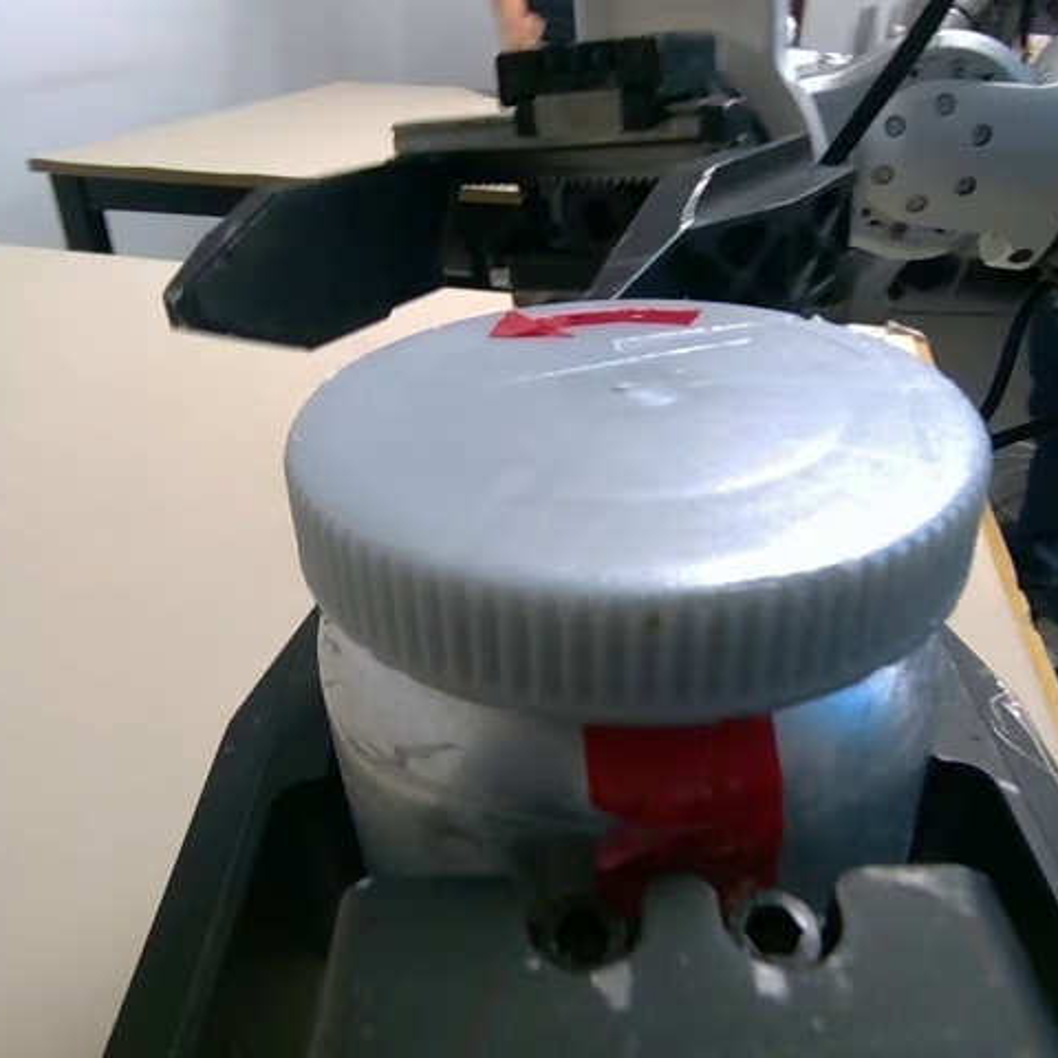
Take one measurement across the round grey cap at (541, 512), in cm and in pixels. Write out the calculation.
Physical span ≈ 5.5 cm
Edges: (294, 512), (981, 512)
Span in the image = 981 - 294 = 687 px
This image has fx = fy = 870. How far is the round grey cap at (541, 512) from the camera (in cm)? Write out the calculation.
Distance = focal length · physical span / span in the image = 870 · 5.5 / 687 = 7.0 cm
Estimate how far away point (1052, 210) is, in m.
0.235
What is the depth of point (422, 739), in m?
0.072
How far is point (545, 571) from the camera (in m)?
0.060
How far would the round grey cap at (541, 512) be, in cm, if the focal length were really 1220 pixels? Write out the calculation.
Distance = focal length · physical span / span in the image = 1220 · 5.5 / 687 = 9.8 cm
